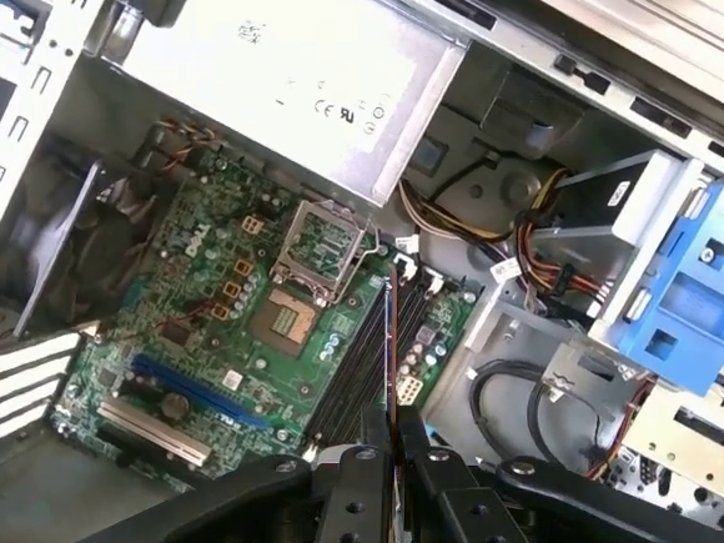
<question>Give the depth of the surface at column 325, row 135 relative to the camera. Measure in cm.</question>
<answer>21.4 cm.</answer>
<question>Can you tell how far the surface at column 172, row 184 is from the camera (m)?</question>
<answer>0.296 m.</answer>
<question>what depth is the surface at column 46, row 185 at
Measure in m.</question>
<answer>0.217 m.</answer>
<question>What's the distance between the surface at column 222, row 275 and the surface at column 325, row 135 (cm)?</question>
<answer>17.9 cm.</answer>
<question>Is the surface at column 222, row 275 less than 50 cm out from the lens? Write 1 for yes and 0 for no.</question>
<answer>1</answer>
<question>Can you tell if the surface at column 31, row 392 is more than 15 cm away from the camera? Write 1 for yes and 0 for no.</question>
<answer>1</answer>
